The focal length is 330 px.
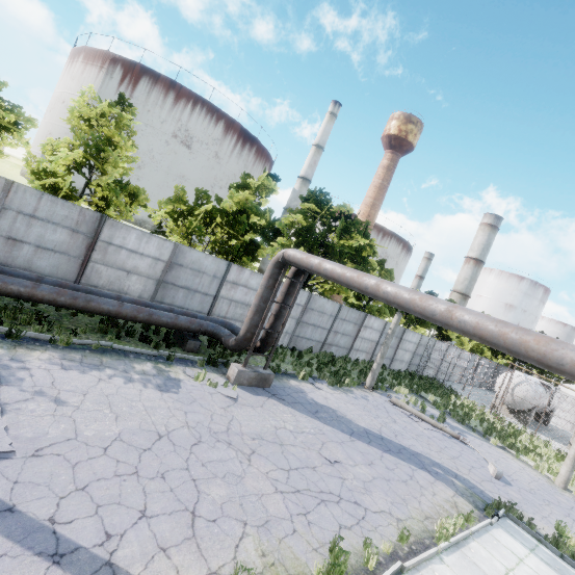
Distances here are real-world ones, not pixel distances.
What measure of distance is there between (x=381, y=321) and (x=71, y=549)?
23.0 meters

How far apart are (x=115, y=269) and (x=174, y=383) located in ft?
19.9

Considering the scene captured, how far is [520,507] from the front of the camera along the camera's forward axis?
11799 mm

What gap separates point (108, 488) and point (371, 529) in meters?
5.57

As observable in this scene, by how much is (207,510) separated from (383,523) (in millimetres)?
4315

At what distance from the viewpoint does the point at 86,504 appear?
5.58 meters

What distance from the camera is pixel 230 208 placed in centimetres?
2609

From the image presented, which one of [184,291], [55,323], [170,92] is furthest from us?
[170,92]

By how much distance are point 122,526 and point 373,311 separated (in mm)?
26292

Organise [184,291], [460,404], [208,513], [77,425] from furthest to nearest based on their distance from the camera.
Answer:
[460,404], [184,291], [77,425], [208,513]

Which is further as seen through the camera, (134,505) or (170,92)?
(170,92)

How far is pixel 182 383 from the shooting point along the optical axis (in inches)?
427

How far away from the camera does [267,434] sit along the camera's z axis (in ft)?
32.4

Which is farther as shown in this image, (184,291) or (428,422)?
(428,422)

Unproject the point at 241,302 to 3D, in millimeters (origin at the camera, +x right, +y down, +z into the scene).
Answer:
(-2384, 729, 17909)

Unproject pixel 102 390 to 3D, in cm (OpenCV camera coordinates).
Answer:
(-464, 257, 875)

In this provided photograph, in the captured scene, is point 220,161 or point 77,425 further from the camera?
point 220,161

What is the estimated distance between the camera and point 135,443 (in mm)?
7357

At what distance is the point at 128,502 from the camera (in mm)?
5899

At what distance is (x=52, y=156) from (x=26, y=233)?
3.78 metres

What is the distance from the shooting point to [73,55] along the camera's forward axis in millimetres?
73309

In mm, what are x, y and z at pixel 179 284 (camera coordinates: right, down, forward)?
(-4971, -187, 15725)

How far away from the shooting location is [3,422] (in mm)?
6440
